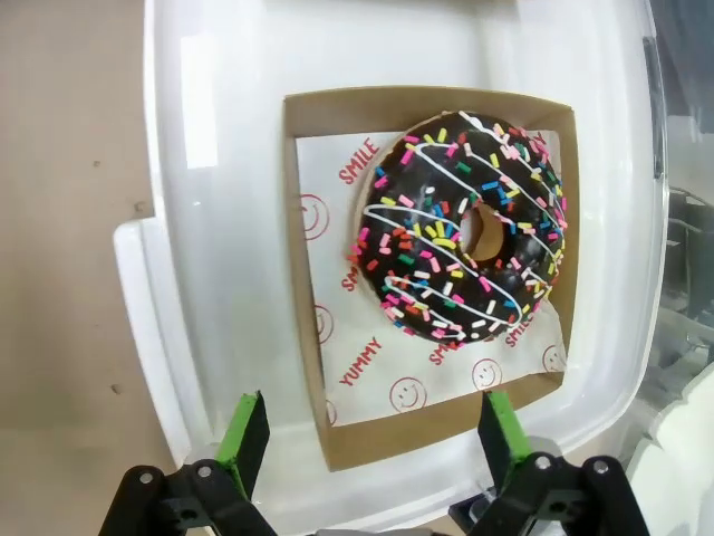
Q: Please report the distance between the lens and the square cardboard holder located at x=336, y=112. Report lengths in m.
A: 0.142
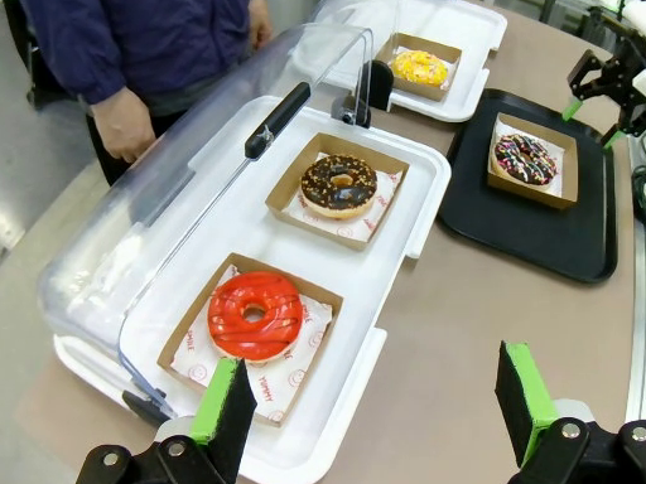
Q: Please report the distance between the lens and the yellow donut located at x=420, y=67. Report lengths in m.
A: 0.700
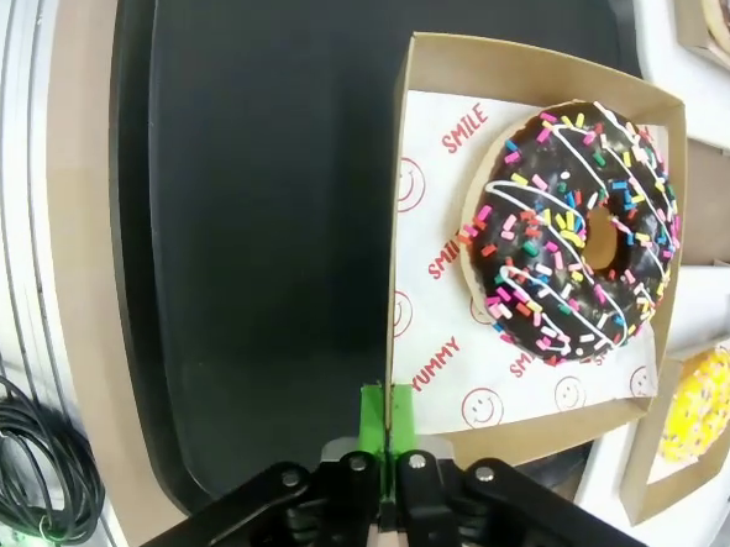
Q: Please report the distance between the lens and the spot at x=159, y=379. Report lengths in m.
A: 0.183
